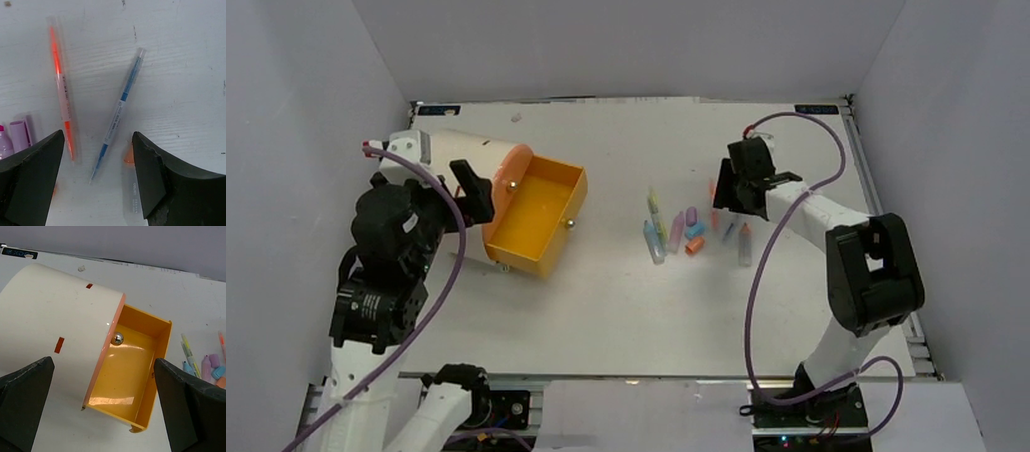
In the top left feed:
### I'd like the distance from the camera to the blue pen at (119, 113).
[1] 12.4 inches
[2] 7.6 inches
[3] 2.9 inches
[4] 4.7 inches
2

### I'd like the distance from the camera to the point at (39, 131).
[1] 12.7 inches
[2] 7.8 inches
2

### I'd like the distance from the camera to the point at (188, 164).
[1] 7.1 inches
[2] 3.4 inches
2

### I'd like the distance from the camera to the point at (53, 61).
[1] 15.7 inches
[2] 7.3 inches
2

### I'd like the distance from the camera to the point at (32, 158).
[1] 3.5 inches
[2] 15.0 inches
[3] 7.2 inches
1

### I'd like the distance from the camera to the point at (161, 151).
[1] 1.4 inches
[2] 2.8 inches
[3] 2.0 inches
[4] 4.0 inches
4

